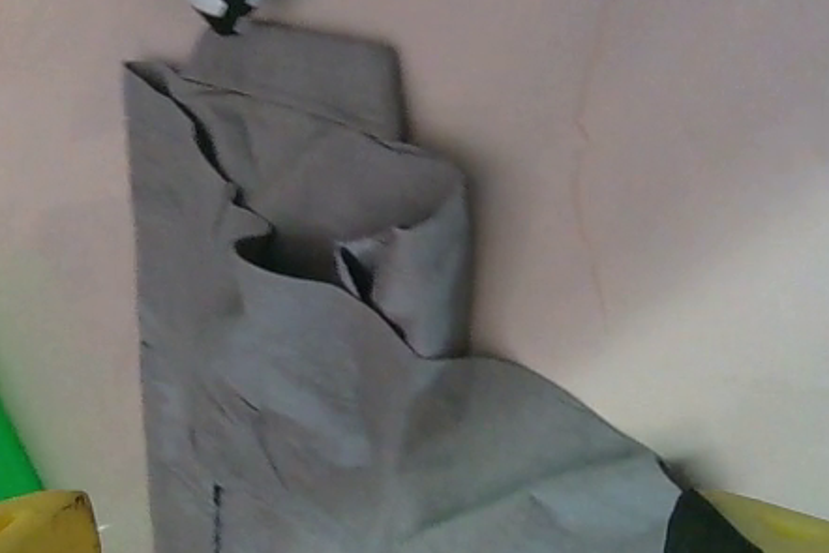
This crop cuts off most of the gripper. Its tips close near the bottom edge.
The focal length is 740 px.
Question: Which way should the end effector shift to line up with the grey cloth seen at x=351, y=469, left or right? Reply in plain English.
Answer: From what I can see, left.

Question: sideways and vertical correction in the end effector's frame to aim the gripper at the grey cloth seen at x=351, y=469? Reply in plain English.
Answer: It's 0.017 meters left and 0.218 meters down.

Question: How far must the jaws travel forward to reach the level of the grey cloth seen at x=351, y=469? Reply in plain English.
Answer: Close to 0.250 meters.

